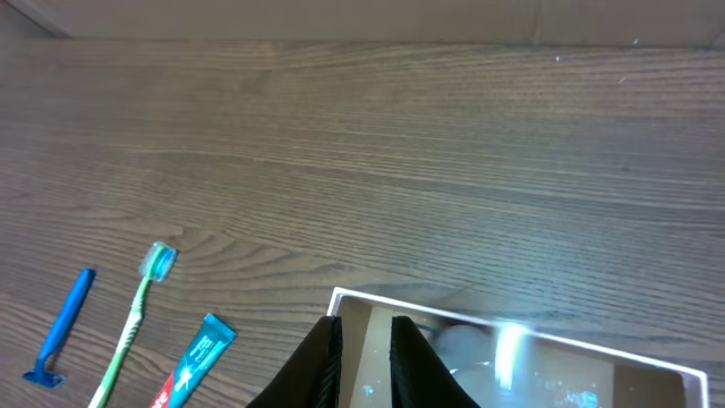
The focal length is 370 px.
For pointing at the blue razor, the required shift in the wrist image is down.
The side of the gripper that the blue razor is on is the left.
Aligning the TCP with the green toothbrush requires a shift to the left.
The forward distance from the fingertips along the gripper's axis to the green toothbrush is 23.6 centimeters.
